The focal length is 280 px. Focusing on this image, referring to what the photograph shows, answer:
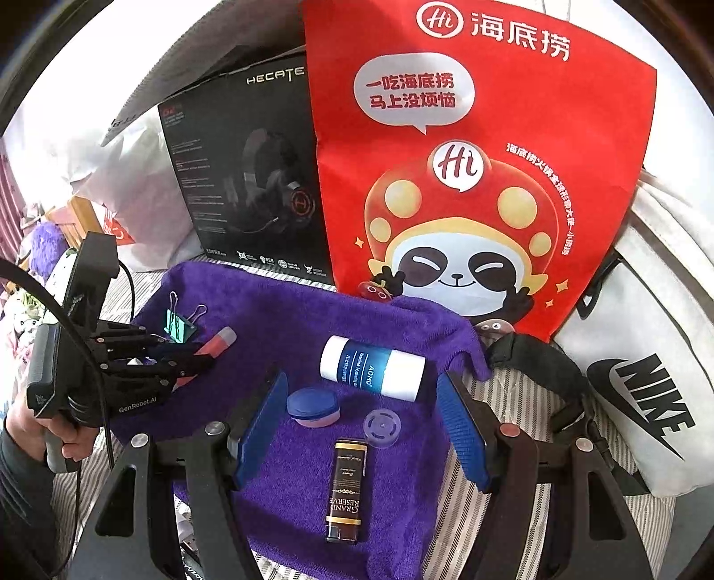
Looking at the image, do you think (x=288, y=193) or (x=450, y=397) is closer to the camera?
(x=450, y=397)

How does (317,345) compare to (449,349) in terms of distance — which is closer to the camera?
(449,349)

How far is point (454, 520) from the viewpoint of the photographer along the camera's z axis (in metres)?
0.14

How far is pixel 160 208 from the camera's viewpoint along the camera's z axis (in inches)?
10.54

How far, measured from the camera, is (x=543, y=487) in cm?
14.6

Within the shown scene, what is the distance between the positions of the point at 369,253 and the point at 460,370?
0.12 meters

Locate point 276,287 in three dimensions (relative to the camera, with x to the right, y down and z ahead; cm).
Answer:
(-8.1, -1.5, 25.1)

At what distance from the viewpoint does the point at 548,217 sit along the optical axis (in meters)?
0.14

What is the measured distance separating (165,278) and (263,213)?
150mm

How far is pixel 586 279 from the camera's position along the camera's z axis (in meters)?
0.16

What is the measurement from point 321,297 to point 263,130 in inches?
6.17

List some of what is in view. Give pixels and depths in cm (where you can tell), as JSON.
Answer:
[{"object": "red panda bag", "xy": [469, 179], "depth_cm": 15.2}, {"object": "blue round case", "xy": [313, 407], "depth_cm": 17.1}, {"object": "white Nike bag", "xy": [647, 379]}, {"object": "dark tube", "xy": [345, 491], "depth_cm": 15.1}, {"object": "clear cap", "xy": [382, 427]}]

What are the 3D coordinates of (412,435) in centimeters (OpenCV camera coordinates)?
(3.6, 9.7, 18.4)

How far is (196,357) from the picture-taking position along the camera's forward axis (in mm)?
207

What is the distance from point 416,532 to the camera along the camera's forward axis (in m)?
0.12

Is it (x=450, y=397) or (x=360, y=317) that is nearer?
(x=450, y=397)

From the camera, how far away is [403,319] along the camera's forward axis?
220mm

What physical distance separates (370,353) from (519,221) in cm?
14.0
